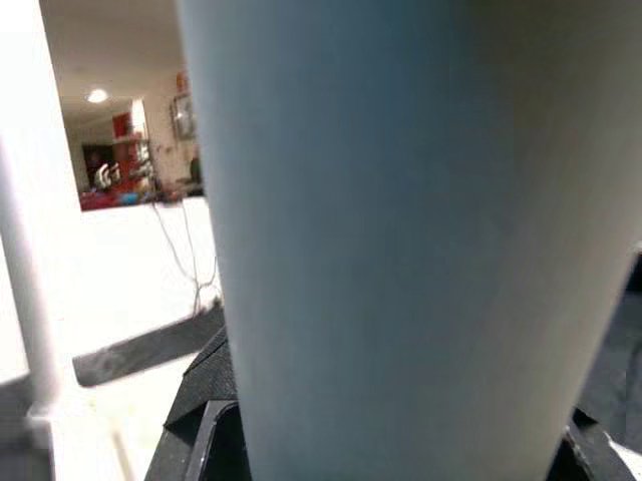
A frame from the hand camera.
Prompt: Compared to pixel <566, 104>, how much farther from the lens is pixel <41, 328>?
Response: ~15.8 inches

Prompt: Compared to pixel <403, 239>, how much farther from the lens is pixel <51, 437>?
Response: ~13.5 inches

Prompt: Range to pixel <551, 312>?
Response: ~1.8 inches

